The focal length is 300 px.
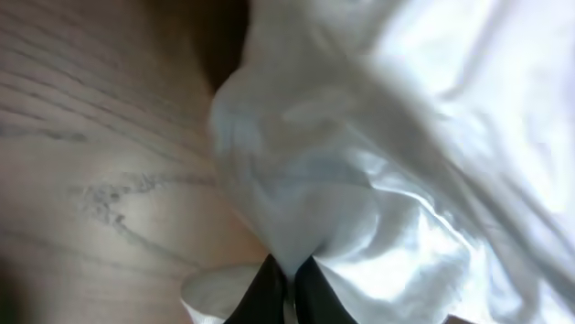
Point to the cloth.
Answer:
(361, 161)

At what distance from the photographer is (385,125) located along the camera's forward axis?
212 mm

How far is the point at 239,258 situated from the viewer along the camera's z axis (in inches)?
8.79

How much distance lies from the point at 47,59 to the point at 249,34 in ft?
0.301

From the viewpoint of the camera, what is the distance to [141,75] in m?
0.146

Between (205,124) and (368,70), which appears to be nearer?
(205,124)

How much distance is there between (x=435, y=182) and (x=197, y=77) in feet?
0.659

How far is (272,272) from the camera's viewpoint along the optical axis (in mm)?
76

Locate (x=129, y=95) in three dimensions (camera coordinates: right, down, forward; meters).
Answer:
(-0.079, -0.033, 0.148)

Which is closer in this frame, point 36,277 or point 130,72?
point 130,72

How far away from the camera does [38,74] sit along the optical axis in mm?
130

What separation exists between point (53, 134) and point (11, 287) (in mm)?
96

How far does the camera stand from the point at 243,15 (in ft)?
0.501

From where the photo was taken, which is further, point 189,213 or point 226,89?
point 189,213

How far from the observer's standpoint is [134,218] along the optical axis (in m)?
0.176

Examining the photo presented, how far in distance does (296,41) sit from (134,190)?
4.93 inches

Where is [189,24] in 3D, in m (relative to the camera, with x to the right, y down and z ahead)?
(-0.048, -0.067, 0.145)

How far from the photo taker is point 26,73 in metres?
0.128
